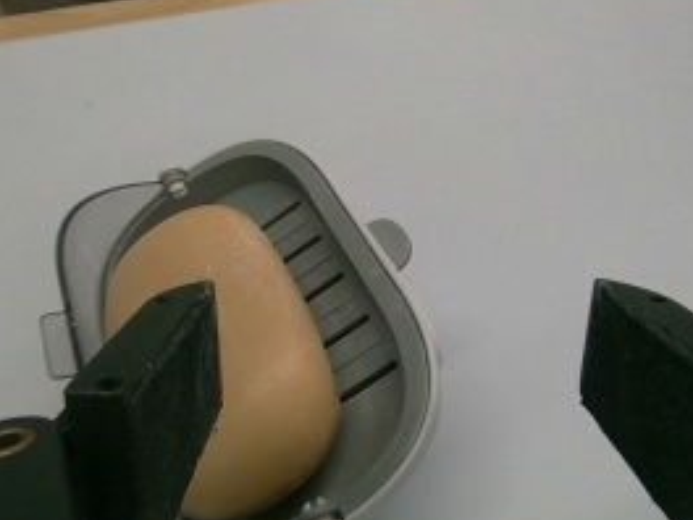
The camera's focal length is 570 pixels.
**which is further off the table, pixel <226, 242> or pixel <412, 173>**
pixel <226, 242>

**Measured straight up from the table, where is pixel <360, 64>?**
0.000 metres

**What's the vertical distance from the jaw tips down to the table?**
0.084 metres

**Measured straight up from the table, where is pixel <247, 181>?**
0.042 metres

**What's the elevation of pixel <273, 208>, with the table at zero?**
0.039 metres

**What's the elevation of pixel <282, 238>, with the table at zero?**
0.038 metres

